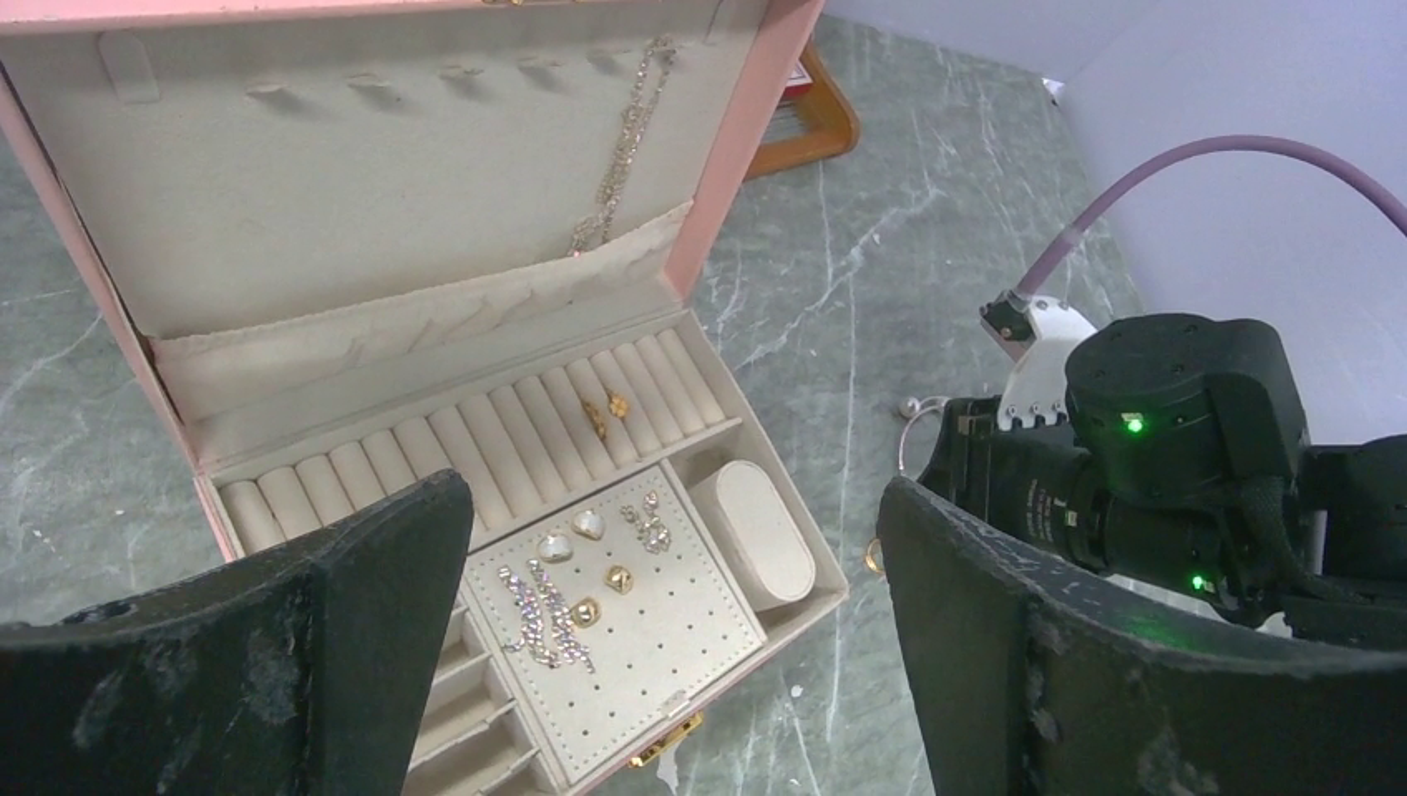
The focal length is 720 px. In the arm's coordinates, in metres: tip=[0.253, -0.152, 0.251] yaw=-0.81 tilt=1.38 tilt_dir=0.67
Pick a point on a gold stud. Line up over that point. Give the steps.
Gold stud: at (618, 576)
Going straight down, the gripper lands at: (503, 614)
Error right in the image ~ 0.046 m
Error up in the image ~ 0.020 m
Image right, in the arm's axes = (cos(yaw), sin(yaw)) = (cos(-0.81), sin(-0.81)) = (0.689, -0.724)
Image up, in the arm's axes = (-sin(yaw), cos(yaw)) = (0.724, 0.689)
Move = error right * image right + error up * image up = 0.046 * (0.689, -0.724) + 0.020 * (0.724, 0.689) = (0.046, -0.020) m
New position = tip + move = (0.253, -0.152) + (0.046, -0.020) = (0.299, -0.172) m
Length of the move = sqrt(0.046**2 + (-0.020)**2) = 0.050 m
Lined up before the move (within 0.02 m)? 0.050 >= 0.02, so no
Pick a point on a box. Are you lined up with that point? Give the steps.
Box: at (384, 194)
Going straight down, the gripper lands at: (503, 614)
Error right in the image ~ -0.073 m
Error up in the image ~ 0.109 m
Image right, in the arm's axes = (cos(yaw), sin(yaw)) = (cos(-0.81), sin(-0.81)) = (0.689, -0.724)
Image up, in the arm's axes = (-sin(yaw), cos(yaw)) = (0.724, 0.689)
Move = error right * image right + error up * image up = -0.073 * (0.689, -0.724) + 0.109 * (0.724, 0.689) = (0.029, 0.128) m
New position = tip + move = (0.253, -0.152) + (0.029, 0.128) = (0.282, -0.024) m
Length of the move = sqrt(0.029**2 + 0.128**2) = 0.131 m
Lined up (within 0.02 m)? 0.131 >= 0.02, so no
